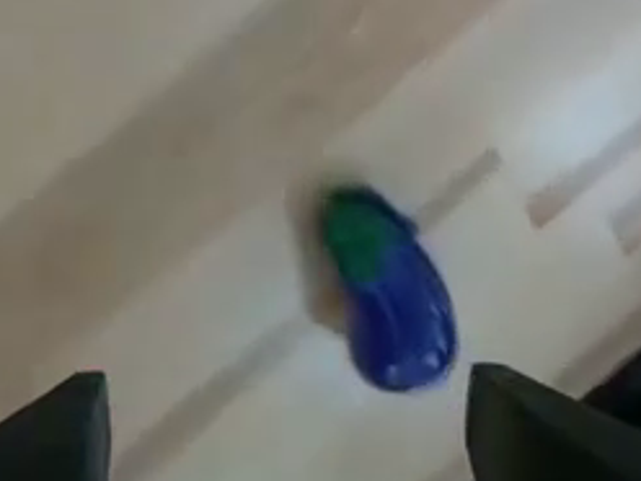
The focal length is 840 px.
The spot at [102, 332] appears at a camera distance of ten inches.
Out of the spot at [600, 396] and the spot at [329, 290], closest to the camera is the spot at [329, 290].
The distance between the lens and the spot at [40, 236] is nine inches.
